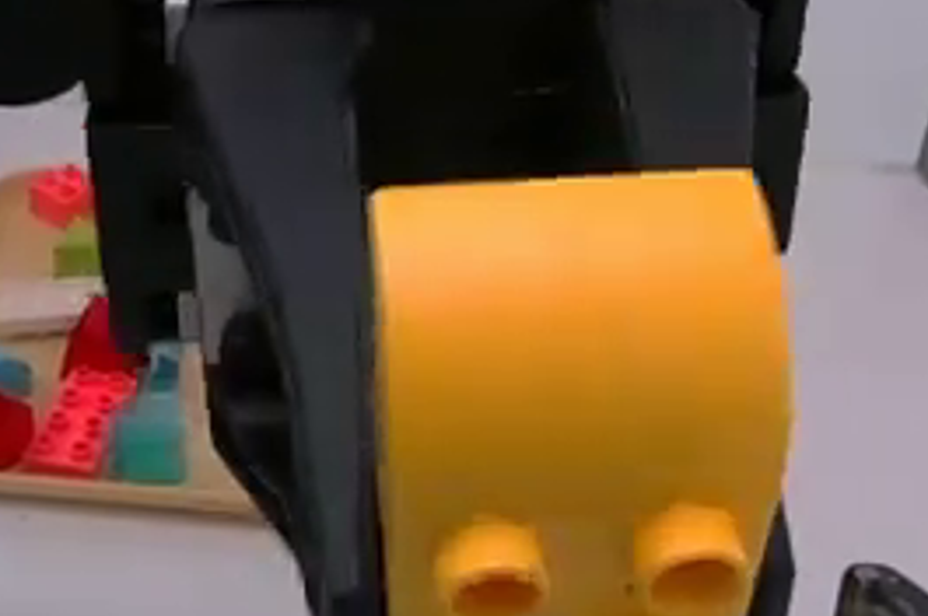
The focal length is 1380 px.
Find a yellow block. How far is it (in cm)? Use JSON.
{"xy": [583, 330], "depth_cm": 10.5}
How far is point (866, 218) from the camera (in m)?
0.853
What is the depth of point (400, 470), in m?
0.106
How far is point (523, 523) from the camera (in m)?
0.108
